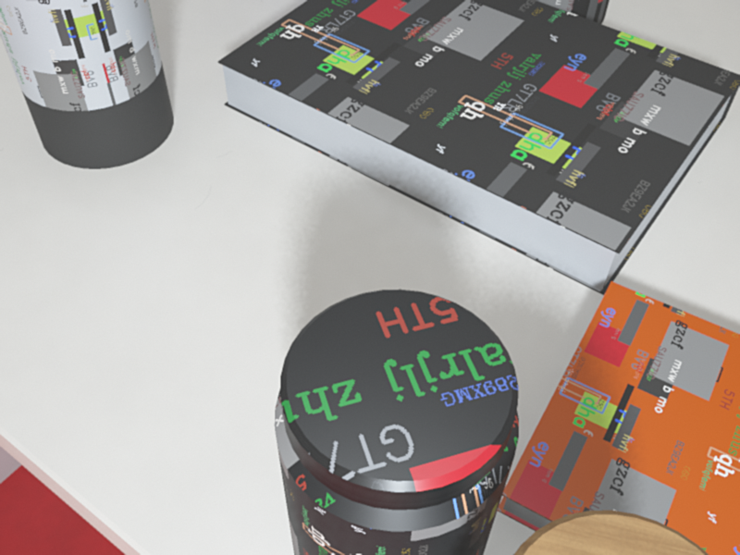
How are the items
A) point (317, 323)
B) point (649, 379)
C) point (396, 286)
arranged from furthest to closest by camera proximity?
point (396, 286)
point (649, 379)
point (317, 323)

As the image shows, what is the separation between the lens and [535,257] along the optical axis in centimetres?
40.1

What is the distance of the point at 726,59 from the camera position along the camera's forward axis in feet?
1.697

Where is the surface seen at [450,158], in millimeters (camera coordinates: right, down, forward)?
(41, -60, 404)

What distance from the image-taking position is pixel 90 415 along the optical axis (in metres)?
0.340

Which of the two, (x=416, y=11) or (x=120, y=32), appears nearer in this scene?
(x=120, y=32)

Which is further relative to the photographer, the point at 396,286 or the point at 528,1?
the point at 528,1

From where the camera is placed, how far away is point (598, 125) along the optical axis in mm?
423

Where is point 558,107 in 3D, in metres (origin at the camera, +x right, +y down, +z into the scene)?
(0.102, -0.092, 0.432)

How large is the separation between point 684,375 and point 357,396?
0.182 meters

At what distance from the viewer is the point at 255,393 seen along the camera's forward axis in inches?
13.73

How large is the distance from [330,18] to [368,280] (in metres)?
0.188

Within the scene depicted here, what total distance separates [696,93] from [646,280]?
12.3 cm

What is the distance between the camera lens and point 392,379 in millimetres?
225

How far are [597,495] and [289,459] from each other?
13.7cm

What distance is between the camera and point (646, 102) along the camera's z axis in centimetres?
43.7

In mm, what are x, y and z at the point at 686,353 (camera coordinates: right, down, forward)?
(138, 33, 347)

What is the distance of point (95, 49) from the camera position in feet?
1.274

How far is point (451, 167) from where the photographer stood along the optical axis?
0.400 m

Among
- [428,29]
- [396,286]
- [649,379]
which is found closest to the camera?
[649,379]

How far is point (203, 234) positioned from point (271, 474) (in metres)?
0.141

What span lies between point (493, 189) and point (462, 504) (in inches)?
8.02
